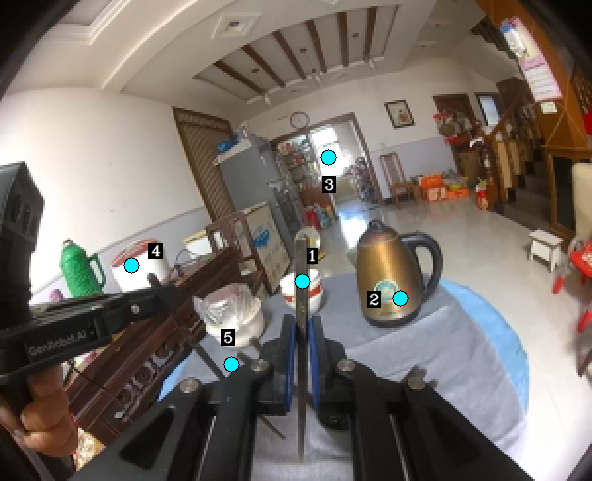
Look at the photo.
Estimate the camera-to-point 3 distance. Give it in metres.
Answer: Maybe 4.292 m.
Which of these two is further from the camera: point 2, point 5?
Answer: I think point 5.
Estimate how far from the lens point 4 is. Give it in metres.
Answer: 0.610 m.
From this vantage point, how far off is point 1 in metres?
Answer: Estimated at 0.102 m.
